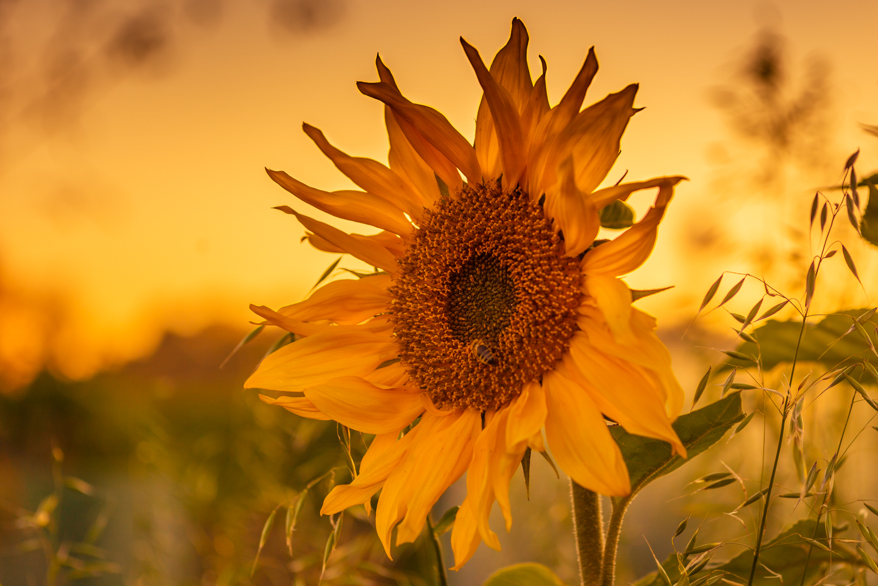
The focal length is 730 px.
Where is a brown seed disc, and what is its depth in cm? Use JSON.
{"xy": [484, 298], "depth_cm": 36.3}
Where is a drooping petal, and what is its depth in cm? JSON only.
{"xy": [321, 360], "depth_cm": 36.7}
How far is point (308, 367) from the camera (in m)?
0.365
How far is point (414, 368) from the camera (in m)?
0.367
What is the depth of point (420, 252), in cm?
37.0
